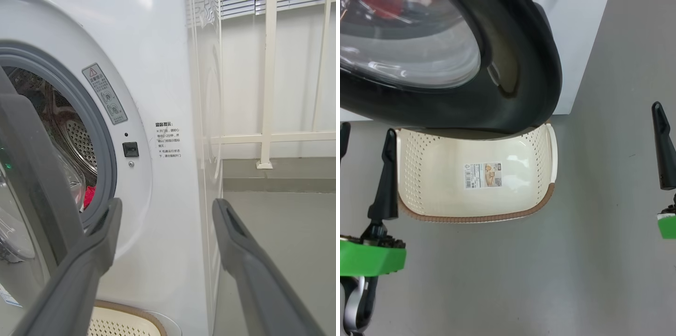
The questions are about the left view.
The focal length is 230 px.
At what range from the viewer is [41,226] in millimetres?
166

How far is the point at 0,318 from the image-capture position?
1.980 ft

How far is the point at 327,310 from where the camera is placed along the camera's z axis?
1.759 ft

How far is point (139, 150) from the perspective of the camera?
0.334m

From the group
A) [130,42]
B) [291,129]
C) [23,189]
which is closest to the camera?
[23,189]

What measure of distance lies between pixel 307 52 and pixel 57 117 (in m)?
1.130

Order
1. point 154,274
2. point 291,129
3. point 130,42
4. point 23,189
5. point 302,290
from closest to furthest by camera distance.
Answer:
1. point 23,189
2. point 130,42
3. point 154,274
4. point 302,290
5. point 291,129

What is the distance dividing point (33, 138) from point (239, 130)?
1.222m

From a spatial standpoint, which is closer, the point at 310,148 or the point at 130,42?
the point at 130,42

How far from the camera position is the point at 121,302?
456 millimetres

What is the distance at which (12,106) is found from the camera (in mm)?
162

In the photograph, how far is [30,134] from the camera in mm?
171

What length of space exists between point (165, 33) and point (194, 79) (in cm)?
6.0

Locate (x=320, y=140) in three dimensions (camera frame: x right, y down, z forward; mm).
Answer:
(747, -133, 1141)

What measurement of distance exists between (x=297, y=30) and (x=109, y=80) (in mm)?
1137

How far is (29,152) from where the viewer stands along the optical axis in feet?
0.538

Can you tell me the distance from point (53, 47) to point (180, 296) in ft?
1.469

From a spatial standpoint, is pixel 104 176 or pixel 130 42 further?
pixel 104 176

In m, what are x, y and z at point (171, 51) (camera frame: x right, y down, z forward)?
(0.003, -0.128, 0.260)

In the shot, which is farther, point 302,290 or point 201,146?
point 302,290

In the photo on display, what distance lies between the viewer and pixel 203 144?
338mm

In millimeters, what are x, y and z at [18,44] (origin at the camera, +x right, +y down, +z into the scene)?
(-214, -177, 325)

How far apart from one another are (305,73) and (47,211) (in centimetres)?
129.6
